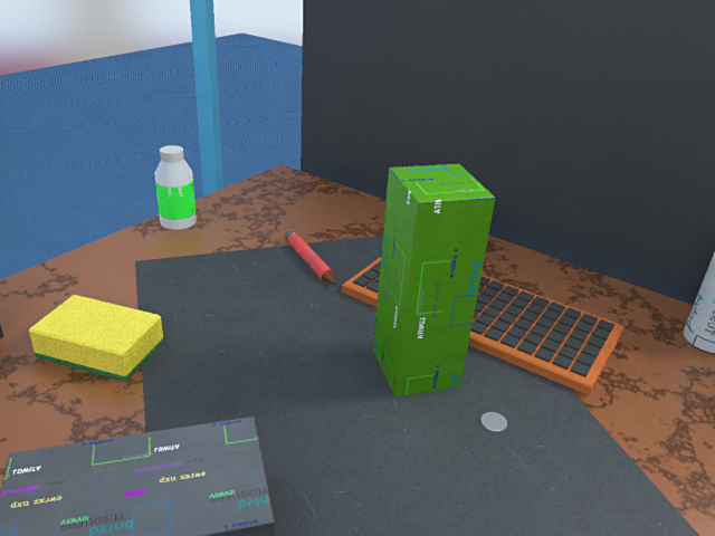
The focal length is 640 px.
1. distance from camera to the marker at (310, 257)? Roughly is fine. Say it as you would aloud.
eight hundred thirteen millimetres
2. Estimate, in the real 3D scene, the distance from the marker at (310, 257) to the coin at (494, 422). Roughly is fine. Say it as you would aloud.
three hundred twenty-eight millimetres
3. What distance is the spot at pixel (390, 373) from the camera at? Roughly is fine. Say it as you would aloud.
six hundred twenty-seven millimetres
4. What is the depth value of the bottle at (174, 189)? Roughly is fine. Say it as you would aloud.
eight hundred fifty-eight millimetres
